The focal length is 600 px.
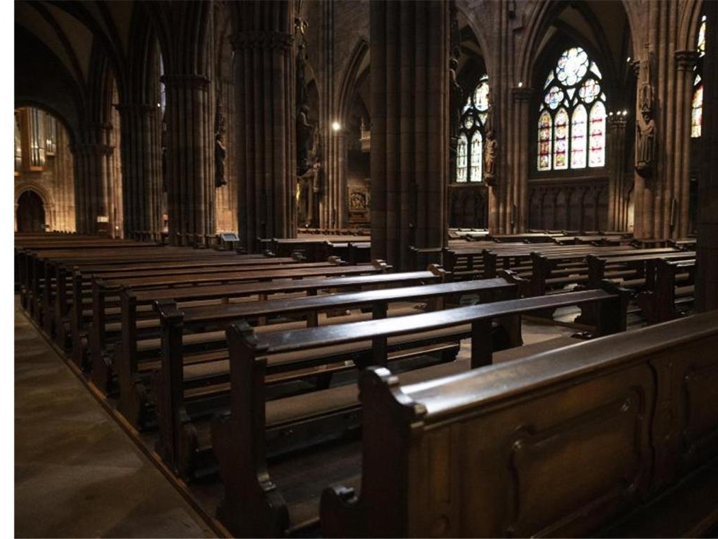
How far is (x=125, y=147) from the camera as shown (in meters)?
24.6

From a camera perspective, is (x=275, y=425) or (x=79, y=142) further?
(x=79, y=142)

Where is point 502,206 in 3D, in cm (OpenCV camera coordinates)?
(556, -245, 2321)

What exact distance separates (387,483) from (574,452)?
3.01ft

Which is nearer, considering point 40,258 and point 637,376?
point 637,376

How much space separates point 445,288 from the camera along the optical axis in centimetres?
466

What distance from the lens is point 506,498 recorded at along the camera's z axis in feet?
7.23

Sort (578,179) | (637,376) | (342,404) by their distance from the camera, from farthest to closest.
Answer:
(578,179), (342,404), (637,376)

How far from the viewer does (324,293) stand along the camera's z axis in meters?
8.92

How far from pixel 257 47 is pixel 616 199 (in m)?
18.6

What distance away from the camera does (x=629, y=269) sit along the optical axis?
407 inches

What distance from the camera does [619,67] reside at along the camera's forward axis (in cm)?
2733

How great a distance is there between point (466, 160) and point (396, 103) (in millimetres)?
25760

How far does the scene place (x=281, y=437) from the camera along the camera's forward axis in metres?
3.38

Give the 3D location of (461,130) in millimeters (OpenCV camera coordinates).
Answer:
(5867, -7959, 34549)

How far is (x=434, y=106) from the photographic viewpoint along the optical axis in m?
10.4

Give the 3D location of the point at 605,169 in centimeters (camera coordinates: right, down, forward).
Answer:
(1176, -478, 2849)

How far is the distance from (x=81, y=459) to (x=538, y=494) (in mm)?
3169

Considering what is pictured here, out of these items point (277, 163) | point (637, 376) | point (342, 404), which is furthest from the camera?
point (277, 163)

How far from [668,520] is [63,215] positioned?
1527 inches

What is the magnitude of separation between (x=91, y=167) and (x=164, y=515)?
29.5 meters

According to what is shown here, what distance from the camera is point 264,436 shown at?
291 cm

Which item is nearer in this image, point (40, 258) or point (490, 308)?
point (490, 308)
